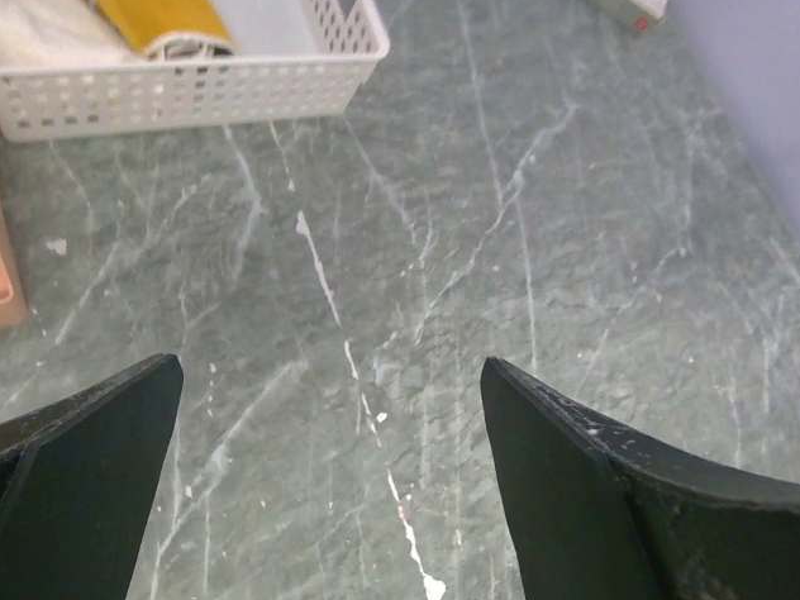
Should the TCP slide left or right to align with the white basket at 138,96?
Left.
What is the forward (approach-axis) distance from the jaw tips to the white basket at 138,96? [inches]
~10.7 inches.
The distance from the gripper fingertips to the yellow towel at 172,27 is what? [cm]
~35.3 centimetres.
